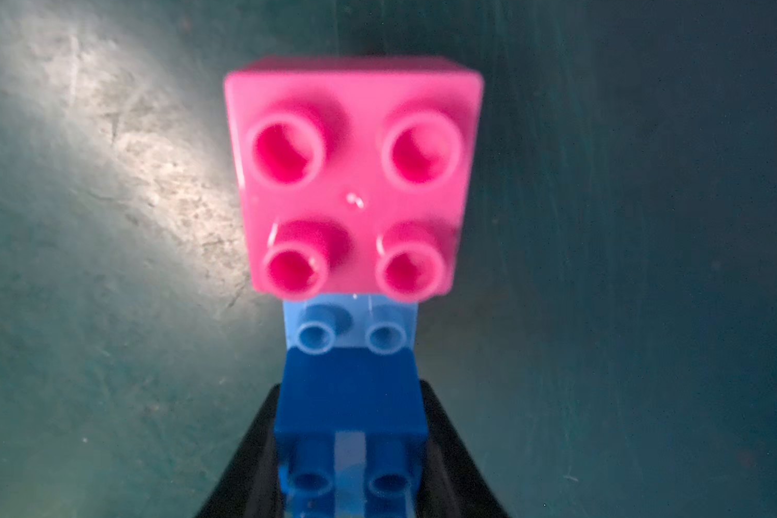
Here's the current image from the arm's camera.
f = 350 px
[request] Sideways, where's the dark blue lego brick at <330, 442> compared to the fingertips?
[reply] left: 0.7 centimeters
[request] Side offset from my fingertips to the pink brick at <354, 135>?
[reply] left: 0.3 centimeters
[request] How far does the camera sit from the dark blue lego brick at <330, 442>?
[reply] 6.9 centimeters
